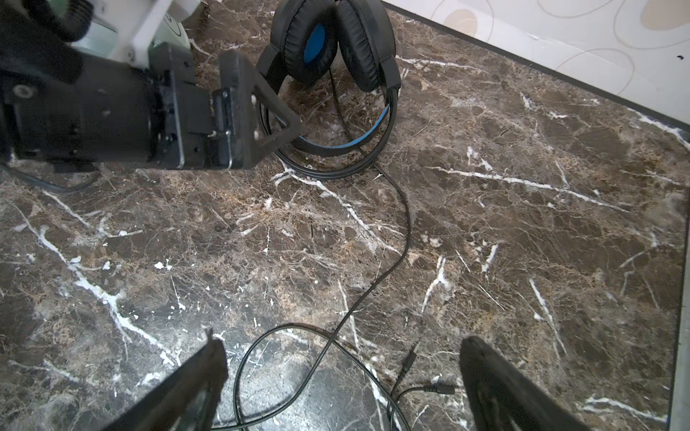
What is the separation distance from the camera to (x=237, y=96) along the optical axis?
0.156 m

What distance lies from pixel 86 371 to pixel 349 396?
0.294 metres

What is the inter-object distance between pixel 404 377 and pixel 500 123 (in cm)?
34.8

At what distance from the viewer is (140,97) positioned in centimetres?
14.2

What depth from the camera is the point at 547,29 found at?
36.9cm

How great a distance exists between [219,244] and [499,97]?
444 millimetres

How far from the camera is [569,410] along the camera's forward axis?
270 millimetres

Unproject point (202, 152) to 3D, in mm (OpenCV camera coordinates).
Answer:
(-90, -36, 154)

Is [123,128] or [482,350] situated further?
[123,128]

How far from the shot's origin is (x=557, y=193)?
0.331m

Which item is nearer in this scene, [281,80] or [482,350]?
[482,350]

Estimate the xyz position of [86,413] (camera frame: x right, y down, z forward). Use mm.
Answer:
(-278, 202, 259)

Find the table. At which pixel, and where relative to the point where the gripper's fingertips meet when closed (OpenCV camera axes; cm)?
(523,261), offset (22.9, 0.8, 21.4)

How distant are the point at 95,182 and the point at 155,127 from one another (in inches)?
10.67

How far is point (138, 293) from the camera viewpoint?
288mm

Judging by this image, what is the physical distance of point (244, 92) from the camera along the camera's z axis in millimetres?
158

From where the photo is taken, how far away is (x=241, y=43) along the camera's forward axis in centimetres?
37.7

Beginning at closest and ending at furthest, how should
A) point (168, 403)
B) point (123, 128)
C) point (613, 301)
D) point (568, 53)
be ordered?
point (168, 403) < point (123, 128) < point (613, 301) < point (568, 53)

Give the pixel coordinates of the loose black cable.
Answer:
(409,231)
